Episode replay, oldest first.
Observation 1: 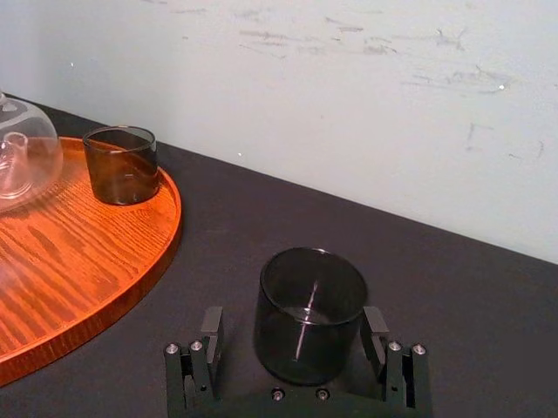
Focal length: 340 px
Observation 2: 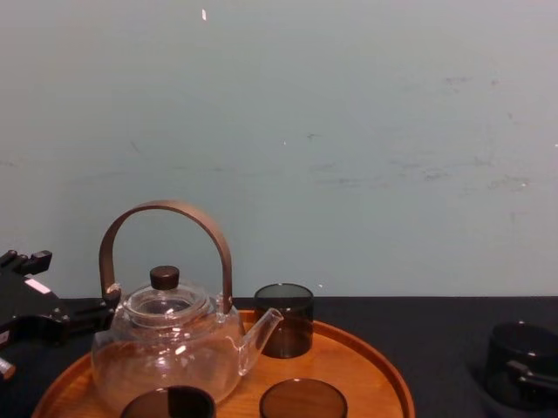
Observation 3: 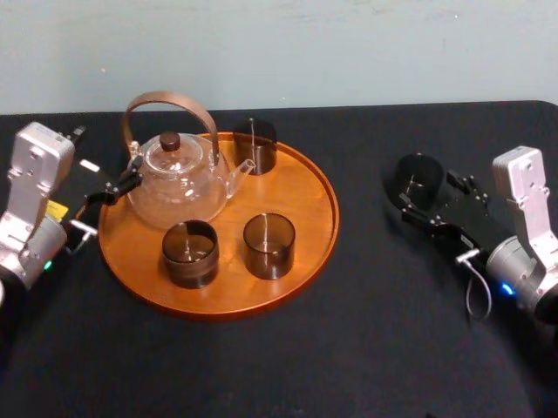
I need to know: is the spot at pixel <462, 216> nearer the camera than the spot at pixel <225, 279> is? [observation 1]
nope
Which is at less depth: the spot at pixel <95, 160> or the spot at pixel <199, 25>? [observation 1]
spot at pixel <95, 160>
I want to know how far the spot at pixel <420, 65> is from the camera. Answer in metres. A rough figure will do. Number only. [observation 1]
0.34
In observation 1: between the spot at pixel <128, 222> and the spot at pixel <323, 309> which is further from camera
spot at pixel <128, 222>
